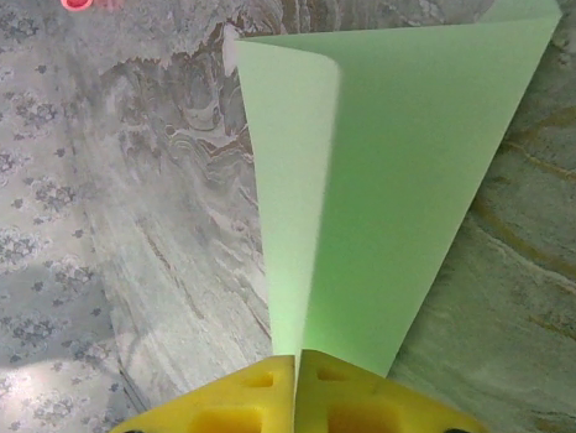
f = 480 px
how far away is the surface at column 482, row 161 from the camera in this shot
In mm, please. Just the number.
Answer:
87
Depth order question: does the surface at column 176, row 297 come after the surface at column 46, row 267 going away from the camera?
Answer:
No
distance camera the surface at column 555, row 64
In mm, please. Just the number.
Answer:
76
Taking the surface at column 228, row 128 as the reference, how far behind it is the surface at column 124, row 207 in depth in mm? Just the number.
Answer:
220
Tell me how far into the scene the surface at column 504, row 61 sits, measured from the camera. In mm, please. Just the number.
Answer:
75
